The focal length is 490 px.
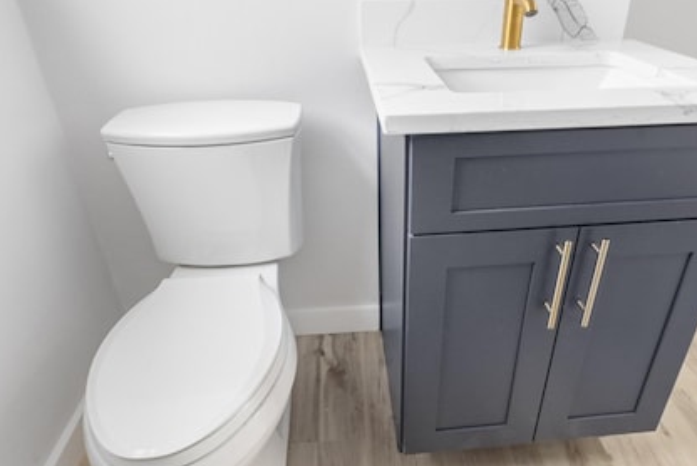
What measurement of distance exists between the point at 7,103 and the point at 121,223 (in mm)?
414

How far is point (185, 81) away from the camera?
3.98ft

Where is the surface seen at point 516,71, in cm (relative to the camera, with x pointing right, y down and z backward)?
(39, -37, -110)

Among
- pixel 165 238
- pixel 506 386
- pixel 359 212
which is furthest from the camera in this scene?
pixel 359 212

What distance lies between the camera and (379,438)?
4.20 feet

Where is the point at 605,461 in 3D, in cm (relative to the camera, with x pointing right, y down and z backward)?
(63, 56, -118)

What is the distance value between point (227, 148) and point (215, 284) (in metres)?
0.30

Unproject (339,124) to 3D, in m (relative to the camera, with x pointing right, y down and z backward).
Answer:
(-0.02, -0.28, -1.28)

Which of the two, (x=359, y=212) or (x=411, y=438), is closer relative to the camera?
(x=411, y=438)

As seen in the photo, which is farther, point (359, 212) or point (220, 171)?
point (359, 212)

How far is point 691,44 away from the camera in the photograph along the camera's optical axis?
57.4 inches

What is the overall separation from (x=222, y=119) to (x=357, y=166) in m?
0.39

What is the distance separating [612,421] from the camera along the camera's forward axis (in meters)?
1.08

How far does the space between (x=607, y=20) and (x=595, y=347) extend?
0.80 metres

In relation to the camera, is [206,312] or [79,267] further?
[79,267]

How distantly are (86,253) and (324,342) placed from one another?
72 centimetres

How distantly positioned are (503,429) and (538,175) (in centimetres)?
60

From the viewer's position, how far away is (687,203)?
81cm

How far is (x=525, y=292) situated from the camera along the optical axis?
2.91 ft

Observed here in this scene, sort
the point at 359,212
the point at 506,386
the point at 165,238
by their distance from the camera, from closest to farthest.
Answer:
the point at 506,386, the point at 165,238, the point at 359,212

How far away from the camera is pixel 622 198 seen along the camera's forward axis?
0.80 meters

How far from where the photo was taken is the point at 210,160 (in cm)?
106

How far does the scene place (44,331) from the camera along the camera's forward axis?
1.17 m
